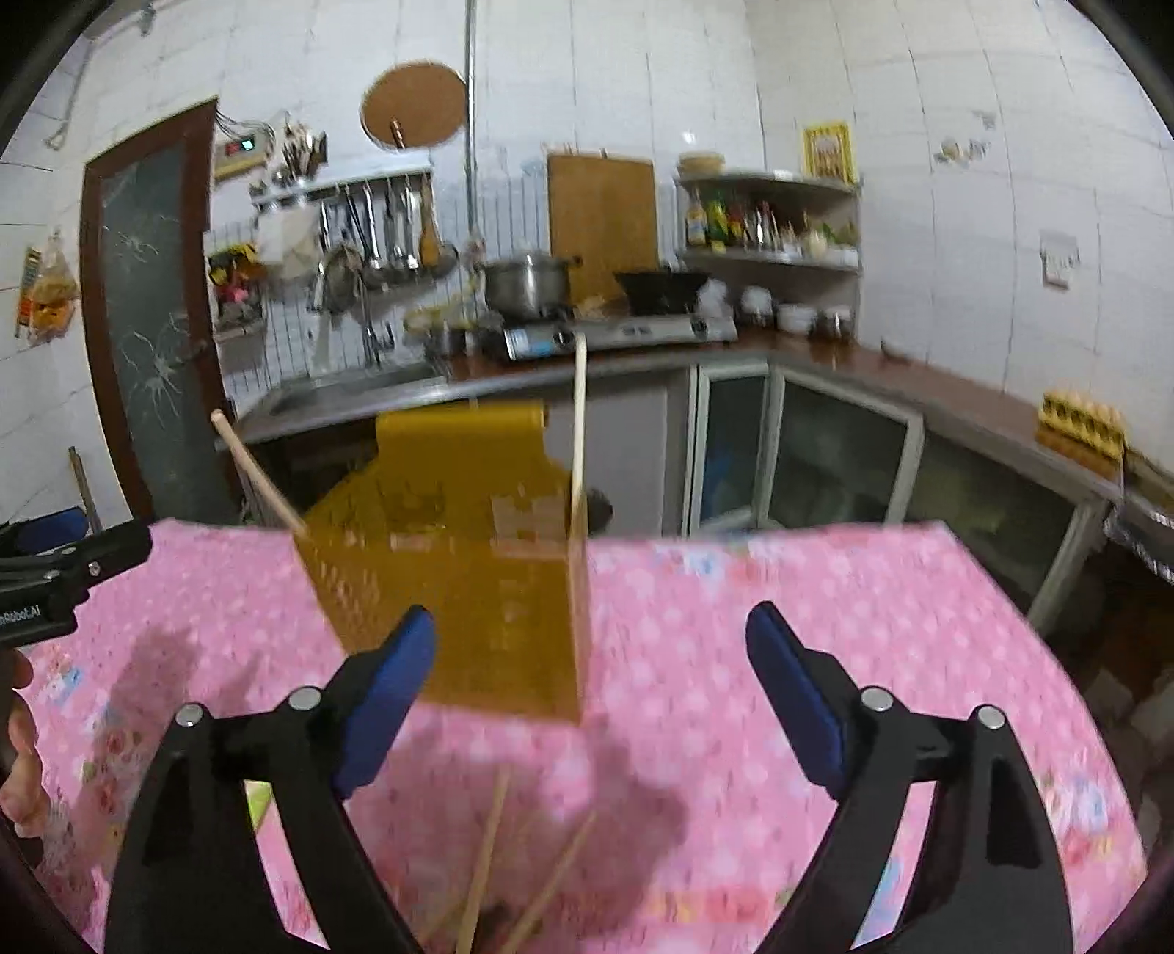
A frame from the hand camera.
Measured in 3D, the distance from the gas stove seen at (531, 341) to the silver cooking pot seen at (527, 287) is 201 mm.
